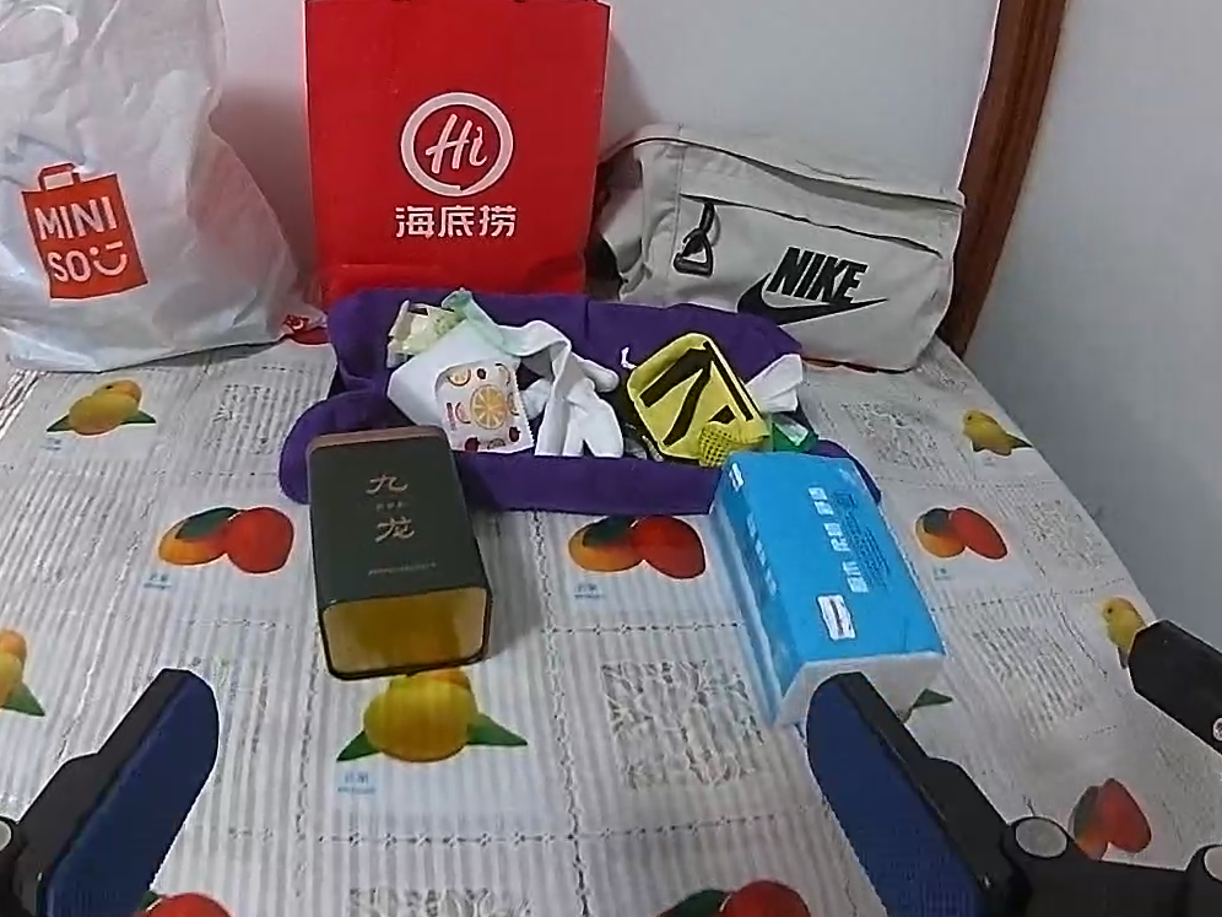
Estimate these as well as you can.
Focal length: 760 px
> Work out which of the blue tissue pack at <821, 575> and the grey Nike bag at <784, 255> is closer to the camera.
The blue tissue pack is closest.
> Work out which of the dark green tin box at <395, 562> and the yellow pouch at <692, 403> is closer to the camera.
The dark green tin box is closest.
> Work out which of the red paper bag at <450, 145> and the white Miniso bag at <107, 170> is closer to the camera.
The white Miniso bag is closest.
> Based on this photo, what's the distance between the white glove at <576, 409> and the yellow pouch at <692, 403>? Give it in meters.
I get 0.080 m.
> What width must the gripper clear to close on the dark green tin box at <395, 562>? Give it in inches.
About 3.1 in.
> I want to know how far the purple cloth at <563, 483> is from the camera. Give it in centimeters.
Somewhere near 45.3 cm.
